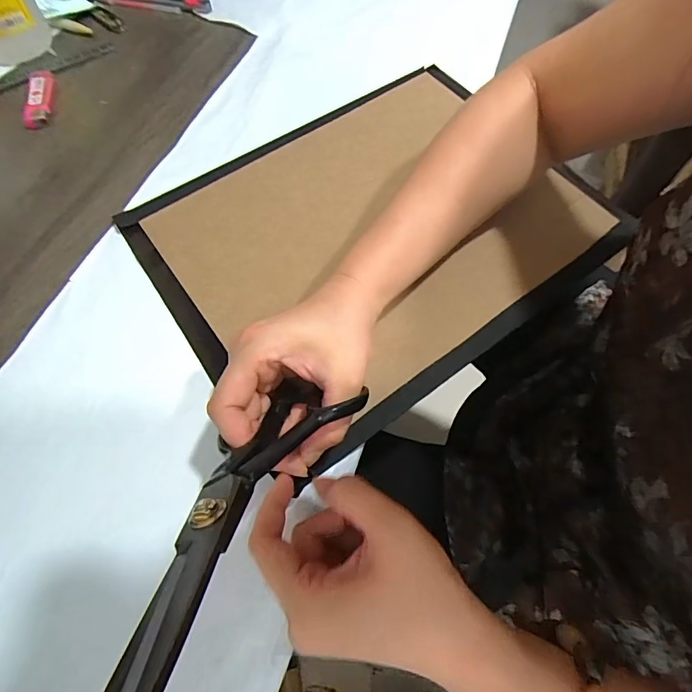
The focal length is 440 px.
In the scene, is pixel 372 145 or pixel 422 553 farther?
pixel 372 145

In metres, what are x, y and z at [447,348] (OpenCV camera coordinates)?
(0.077, 0.002, 0.335)

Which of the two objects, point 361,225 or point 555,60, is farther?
point 361,225

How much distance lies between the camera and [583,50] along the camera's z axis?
28.8 cm

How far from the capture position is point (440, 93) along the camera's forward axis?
456mm

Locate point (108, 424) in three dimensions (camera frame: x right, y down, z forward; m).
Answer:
(-0.166, 0.055, 0.310)

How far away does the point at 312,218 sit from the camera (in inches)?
15.37

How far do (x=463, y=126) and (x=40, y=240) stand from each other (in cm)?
36.2

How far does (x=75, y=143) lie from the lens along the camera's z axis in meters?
0.437

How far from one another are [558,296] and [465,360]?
102 mm

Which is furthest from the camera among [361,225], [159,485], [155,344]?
[361,225]

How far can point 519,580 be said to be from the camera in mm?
390

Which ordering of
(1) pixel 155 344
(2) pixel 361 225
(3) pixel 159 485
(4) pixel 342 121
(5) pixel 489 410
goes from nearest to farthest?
(3) pixel 159 485 < (1) pixel 155 344 < (2) pixel 361 225 < (4) pixel 342 121 < (5) pixel 489 410

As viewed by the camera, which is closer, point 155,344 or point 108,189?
point 155,344

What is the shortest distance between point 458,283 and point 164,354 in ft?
0.768

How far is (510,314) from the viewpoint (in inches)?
13.66

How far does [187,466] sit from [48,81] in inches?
17.58

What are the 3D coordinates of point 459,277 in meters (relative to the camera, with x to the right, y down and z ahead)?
(0.091, -0.055, 0.357)

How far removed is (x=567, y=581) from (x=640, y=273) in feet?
0.897

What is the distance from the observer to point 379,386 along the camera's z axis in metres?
0.317

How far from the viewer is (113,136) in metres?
0.446

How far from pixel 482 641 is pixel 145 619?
15.2cm

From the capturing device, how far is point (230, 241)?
1.229 ft
